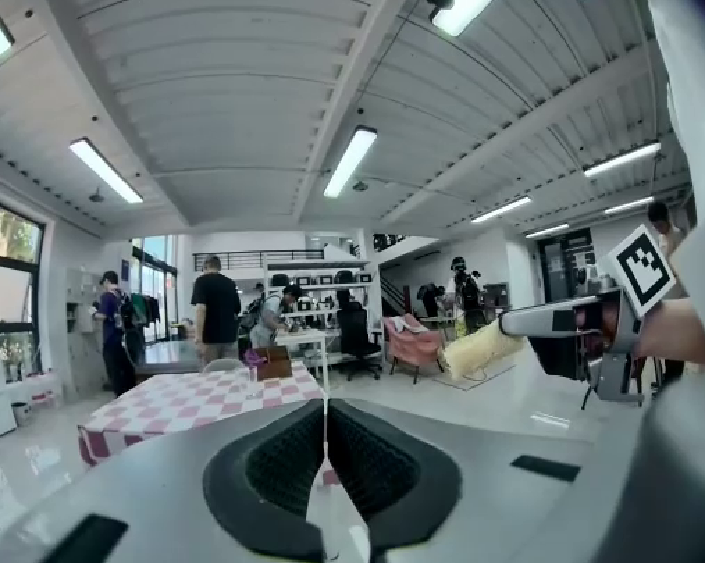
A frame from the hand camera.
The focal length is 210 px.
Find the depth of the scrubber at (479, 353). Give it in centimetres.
The scrubber at (479, 353) sits about 21 cm away.
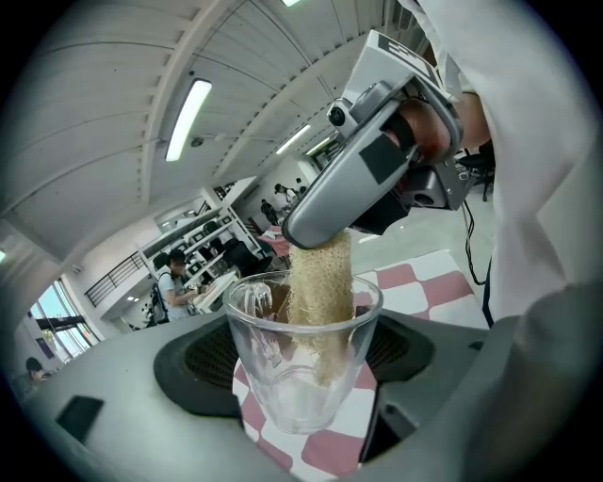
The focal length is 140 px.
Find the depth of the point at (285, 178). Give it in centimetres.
The point at (285, 178) sits about 513 cm away.
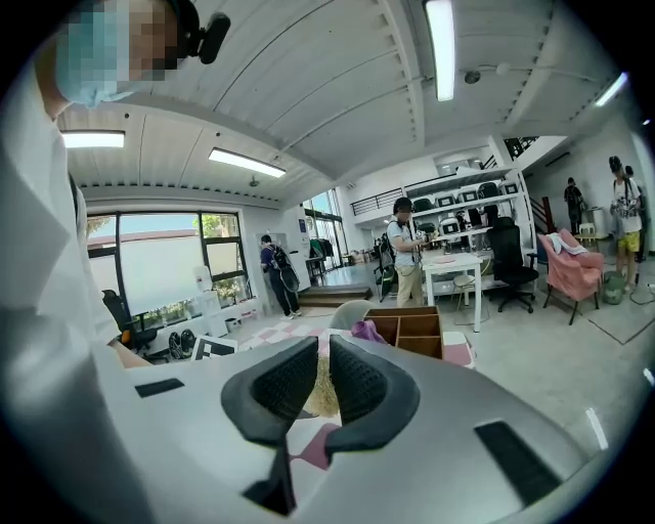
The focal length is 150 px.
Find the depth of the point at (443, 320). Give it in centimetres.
The point at (443, 320) sits about 157 cm away.
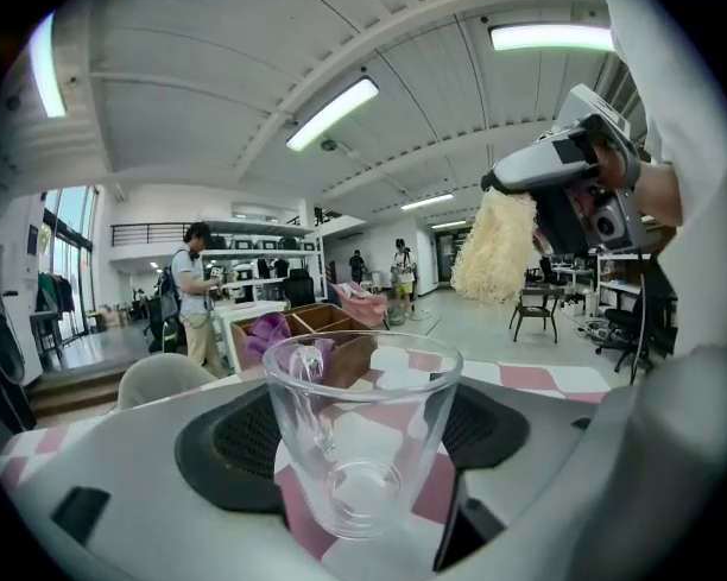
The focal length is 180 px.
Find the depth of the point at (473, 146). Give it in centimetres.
The point at (473, 146) sits about 194 cm away.
